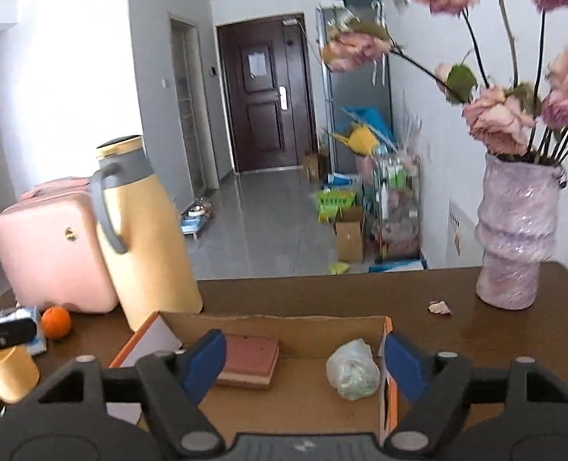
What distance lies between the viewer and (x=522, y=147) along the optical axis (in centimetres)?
28.5

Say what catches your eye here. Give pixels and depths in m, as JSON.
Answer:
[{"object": "bench", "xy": [522, 338], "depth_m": 0.419}]

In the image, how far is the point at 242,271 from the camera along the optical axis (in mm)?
2438

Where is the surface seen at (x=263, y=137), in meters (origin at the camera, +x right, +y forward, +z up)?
(-0.285, 4.754, 1.263)

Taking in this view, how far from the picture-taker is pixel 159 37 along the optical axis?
2.826 metres

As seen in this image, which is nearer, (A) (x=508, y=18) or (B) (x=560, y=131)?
(B) (x=560, y=131)

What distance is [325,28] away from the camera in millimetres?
2616

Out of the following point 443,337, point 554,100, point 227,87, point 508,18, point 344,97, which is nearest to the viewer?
point 554,100

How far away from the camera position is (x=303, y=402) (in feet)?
1.274

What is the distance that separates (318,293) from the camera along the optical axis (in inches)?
24.36

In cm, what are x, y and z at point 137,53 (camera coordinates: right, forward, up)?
(-121.3, 249.6, 145.5)

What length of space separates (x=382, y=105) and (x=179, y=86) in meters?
2.087

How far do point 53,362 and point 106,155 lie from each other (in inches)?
14.37

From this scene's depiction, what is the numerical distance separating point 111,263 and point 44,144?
10.310 ft

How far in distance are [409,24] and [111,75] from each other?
7.364ft

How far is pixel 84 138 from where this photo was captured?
2.697m

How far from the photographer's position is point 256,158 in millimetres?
4879

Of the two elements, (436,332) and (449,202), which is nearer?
(436,332)
